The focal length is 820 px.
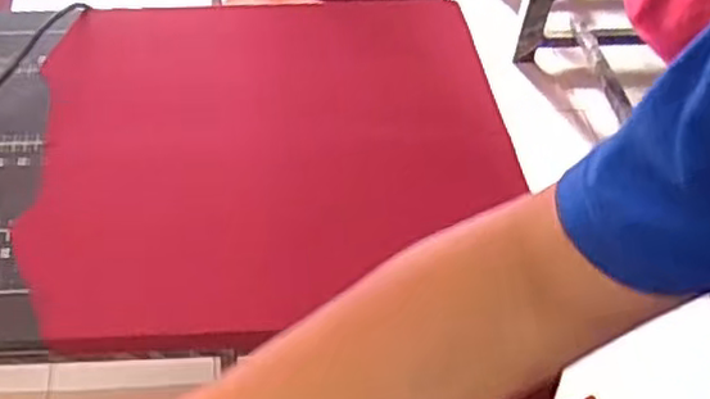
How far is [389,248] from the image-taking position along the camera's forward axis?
0.738 meters

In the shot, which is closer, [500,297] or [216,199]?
[500,297]

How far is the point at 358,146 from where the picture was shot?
76.6 cm

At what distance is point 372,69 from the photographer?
32.82 inches

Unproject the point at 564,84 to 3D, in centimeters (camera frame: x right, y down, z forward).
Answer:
(55.0, -31.1, 225.4)

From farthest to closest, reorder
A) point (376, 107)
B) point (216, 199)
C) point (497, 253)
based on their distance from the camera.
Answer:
1. point (376, 107)
2. point (216, 199)
3. point (497, 253)

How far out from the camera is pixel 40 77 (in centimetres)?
76.0

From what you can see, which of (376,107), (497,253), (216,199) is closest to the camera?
(497,253)

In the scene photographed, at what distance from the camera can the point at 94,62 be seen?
2.441 feet

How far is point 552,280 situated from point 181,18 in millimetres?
558

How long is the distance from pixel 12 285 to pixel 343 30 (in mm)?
430

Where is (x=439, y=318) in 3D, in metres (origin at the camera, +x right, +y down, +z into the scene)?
(0.040, 0.057, 0.407)

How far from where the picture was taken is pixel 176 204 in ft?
2.301

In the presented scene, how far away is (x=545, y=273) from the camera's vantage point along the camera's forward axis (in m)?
0.399

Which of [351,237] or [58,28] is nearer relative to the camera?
[351,237]

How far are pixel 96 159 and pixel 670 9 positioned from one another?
0.988m

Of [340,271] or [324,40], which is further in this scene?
[324,40]

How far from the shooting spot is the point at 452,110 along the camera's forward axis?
813 millimetres

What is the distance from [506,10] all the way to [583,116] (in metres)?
0.356

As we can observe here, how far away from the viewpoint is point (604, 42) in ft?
7.402

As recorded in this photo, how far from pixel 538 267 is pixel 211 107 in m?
0.440

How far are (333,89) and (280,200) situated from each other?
141 millimetres

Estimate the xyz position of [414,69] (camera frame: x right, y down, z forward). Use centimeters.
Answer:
(5.9, -13.3, 84.2)
